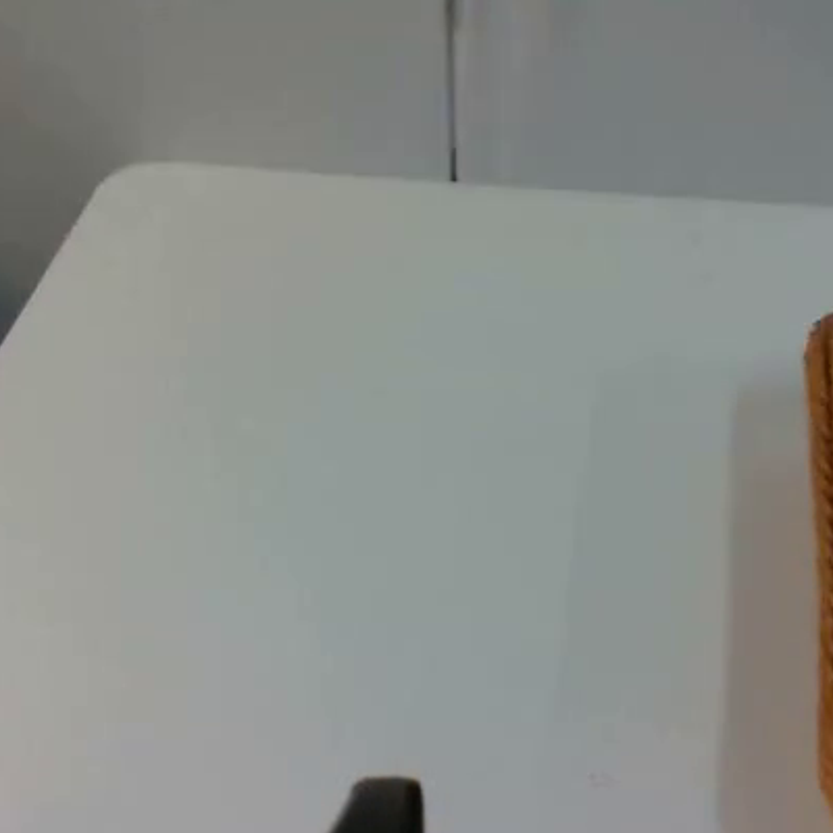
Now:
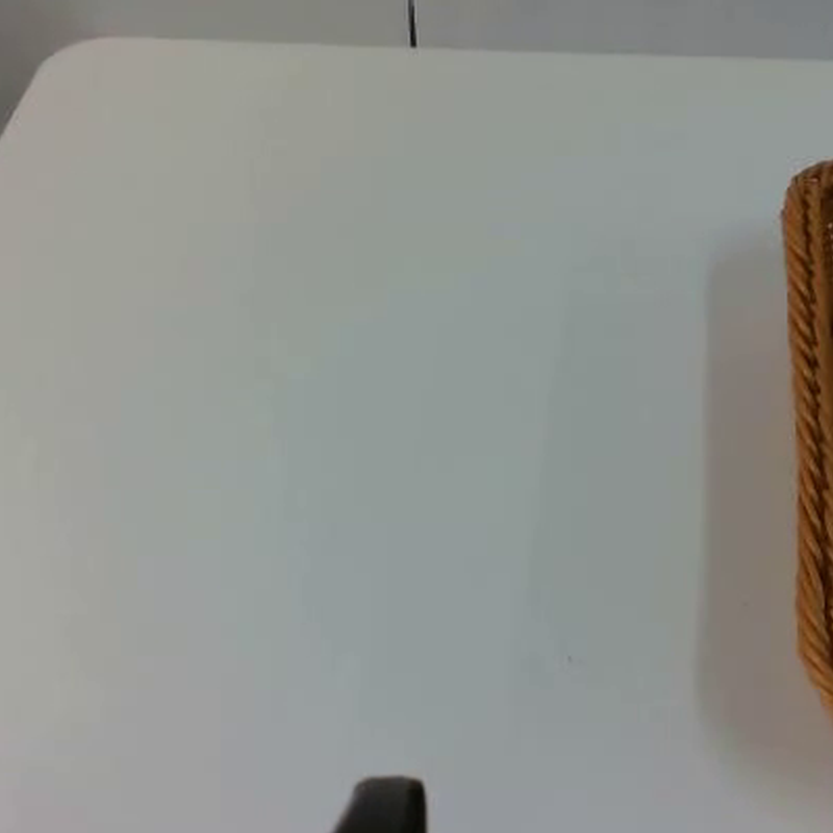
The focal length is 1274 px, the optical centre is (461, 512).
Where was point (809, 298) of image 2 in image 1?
[829, 438]
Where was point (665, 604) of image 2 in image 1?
[686, 729]
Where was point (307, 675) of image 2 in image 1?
[333, 784]
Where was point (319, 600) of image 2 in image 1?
[348, 710]
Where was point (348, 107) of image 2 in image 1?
[392, 235]
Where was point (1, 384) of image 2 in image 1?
[49, 486]
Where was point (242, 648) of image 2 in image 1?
[271, 755]
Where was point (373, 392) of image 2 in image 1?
[407, 508]
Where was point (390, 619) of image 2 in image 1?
[416, 732]
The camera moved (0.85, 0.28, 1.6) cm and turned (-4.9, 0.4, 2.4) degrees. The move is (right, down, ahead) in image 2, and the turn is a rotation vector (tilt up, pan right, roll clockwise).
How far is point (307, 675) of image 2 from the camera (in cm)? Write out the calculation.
Match in image 1: (333, 784)
Lens distortion: small
Corrected for the turn = (333, 784) rotated by (4.9, -0.4, -2.4) degrees = (335, 677)
Disparity in x = 335 − 307 = 28 px
Pixels from centre = 335 − 461 = -126 px
Depth = (focal length × move right − pixels from centre × move ahead) / disparity = (1274 × 0.85 − (-126) × 1.6) / 28 = (1082.9 − (-201.6)) / 28 = 1284.5 / 28 = 45.9 cm
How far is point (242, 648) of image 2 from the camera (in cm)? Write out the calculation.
Match in image 1: (271, 755)
Lens distortion: small
Corrected for the turn = (271, 755) rotated by (4.9, -0.4, -2.4) degrees = (272, 652)
Disparity in x = 272 − 242 = 30 px
Pixels from centre = 272 − 461 = -189 px
Depth = (focal length × move right − pixels from centre × move ahead) / disparity = (1274 × 0.85 − (-189) × 1.6) / 30 = (1082.9 − (-302.4)) / 30 = 1385.3 / 30 = 46.2 cm
